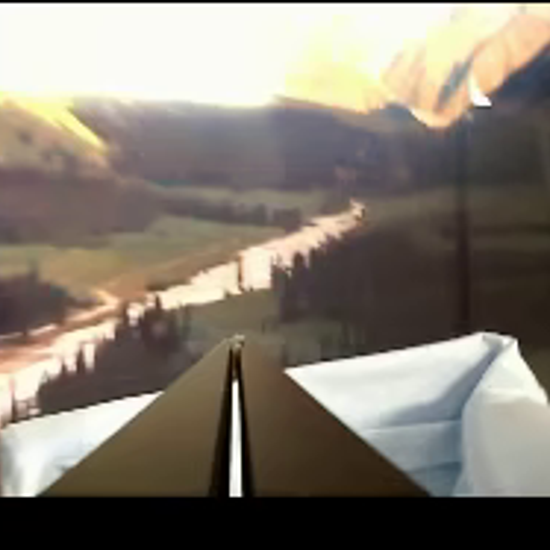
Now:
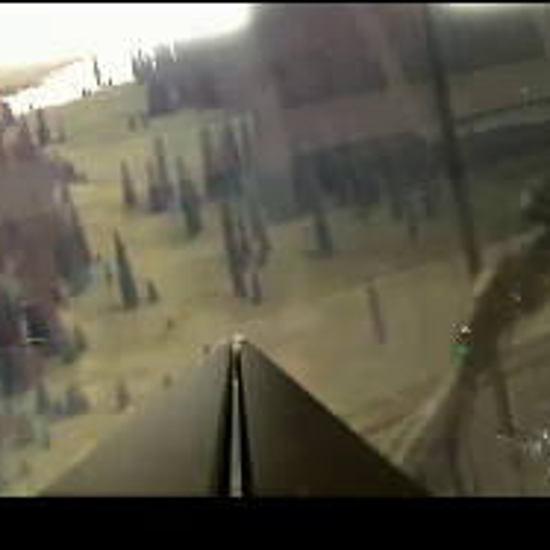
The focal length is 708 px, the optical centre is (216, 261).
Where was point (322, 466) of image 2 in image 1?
on the gripper
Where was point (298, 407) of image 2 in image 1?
on the gripper
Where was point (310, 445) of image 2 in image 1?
on the gripper
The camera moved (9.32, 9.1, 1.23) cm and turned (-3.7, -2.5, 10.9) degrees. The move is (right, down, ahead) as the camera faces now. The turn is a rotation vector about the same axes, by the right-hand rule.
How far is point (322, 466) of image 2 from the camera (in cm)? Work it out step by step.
Match in image 1: it moves with the camera, so can't triangulate
Estimated depth ≈ 10.6 cm
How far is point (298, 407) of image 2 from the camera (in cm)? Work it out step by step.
Match in image 1: it moves with the camera, so can't triangulate
Estimated depth ≈ 12.8 cm
